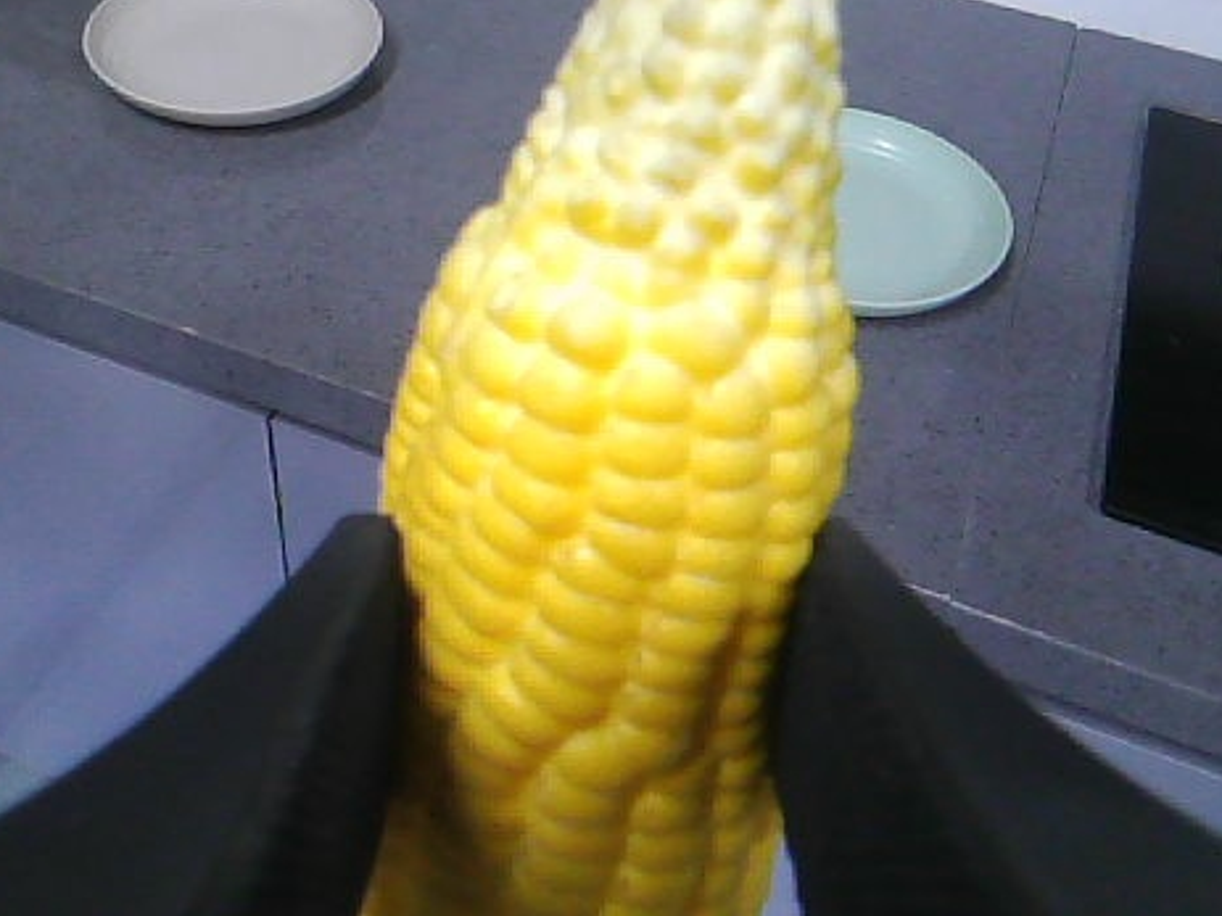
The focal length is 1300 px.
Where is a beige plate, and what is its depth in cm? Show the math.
Pixel: (233, 40)
Edges: (83, 43), (381, 43)
Apparent size = 381 - 83 = 298 px
Physical size ≈ 19.7 cm
Distance from the camera = focal length * physical size / apparent size = 1300 * 19.7 / 298 = 85.9 cm
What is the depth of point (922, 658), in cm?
9.3
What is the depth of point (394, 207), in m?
0.805
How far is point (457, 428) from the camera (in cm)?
10.6
